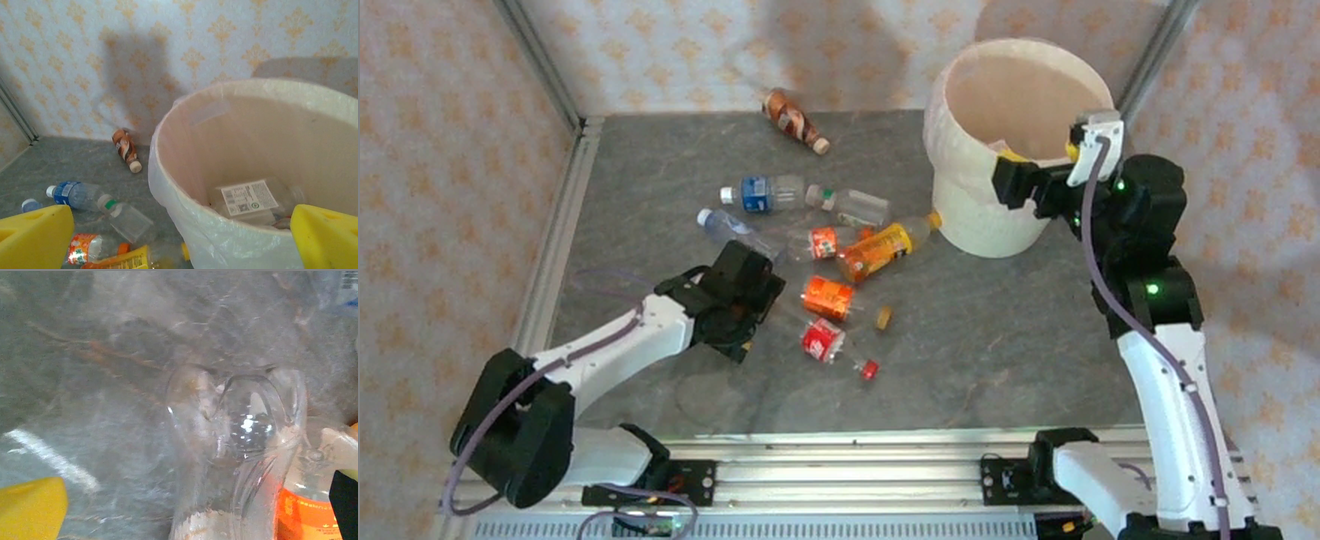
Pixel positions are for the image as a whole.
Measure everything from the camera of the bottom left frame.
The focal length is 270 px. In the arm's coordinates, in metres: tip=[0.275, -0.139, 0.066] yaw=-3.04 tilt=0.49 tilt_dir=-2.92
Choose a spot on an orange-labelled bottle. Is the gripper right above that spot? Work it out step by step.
Orange-labelled bottle: at (313, 507)
Going straight down, the gripper lands at: (146, 414)
Gap right in the picture ≈ 0.077 m
Gap up in the picture ≈ -0.057 m
Picture right, in the arm's axes = (cos(yaw), sin(yaw)) = (cos(-3.04), sin(-3.04)) = (-0.995, -0.101)
Picture up, in the arm's axes = (-sin(yaw), cos(yaw)) = (0.101, -0.995)
Move = gap right · picture right + gap up · picture up = 0.077 · (-0.995, -0.101) + (-0.057) · (0.101, -0.995) = (-0.082, 0.049) m
Target = tip + move = (0.275, -0.139) + (-0.082, 0.049) = (0.193, -0.090) m
Distance to move = √((-0.082)² + 0.049²) = 0.096 m
Lined up (within 0.02 m)? 0.096 ≥ 0.02, so no
